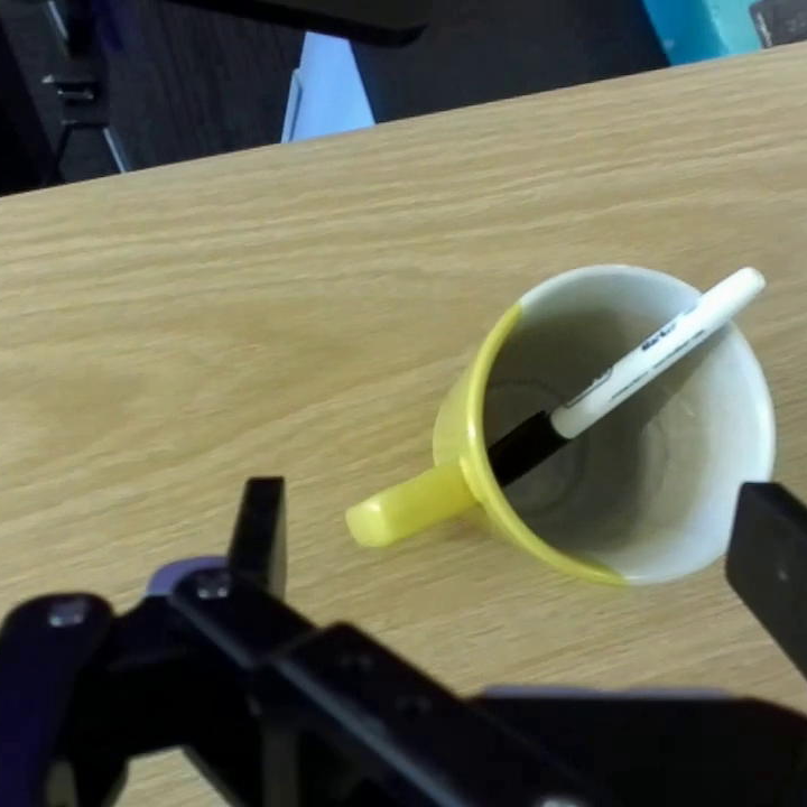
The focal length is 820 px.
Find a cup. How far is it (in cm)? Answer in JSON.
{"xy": [702, 481], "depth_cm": 28.1}
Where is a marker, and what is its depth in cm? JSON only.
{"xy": [641, 364], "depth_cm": 27.3}
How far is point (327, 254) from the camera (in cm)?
35.5
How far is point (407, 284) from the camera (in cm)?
35.9
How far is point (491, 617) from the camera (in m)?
0.34
